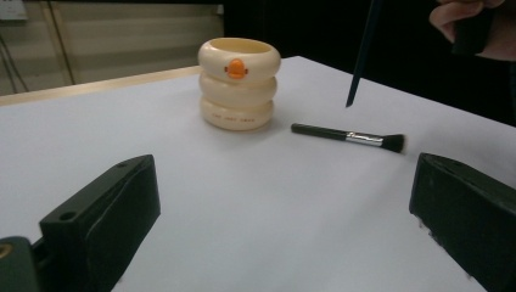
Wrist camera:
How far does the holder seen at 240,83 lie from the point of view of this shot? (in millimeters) 307mm
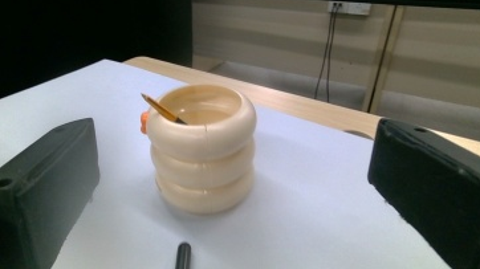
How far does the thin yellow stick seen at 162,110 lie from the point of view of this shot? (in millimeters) 250mm
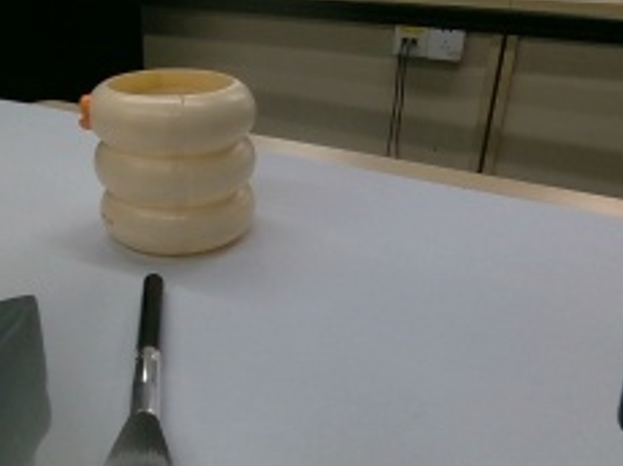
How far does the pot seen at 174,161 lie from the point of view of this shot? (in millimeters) 339mm
